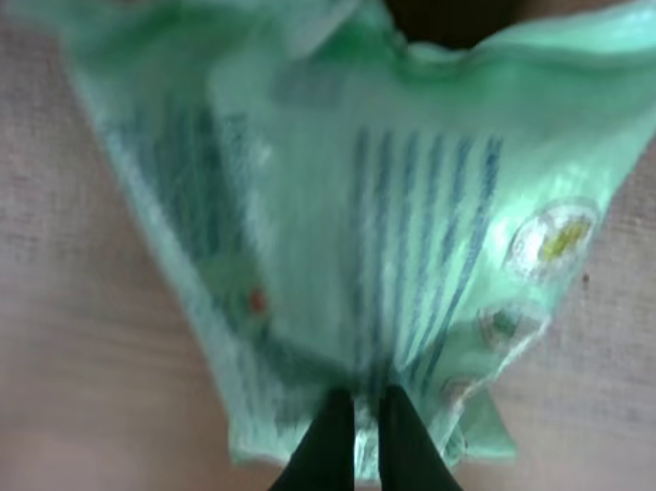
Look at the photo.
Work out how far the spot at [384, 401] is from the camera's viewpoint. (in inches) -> Around 3.3 inches
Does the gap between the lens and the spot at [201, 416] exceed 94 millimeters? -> Yes
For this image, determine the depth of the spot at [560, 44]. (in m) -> Around 0.073 meters
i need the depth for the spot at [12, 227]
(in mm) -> Around 125 millimeters
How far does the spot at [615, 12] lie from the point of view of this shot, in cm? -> Around 7.2 centimeters
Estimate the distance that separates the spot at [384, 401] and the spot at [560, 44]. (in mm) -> Around 69 millimeters
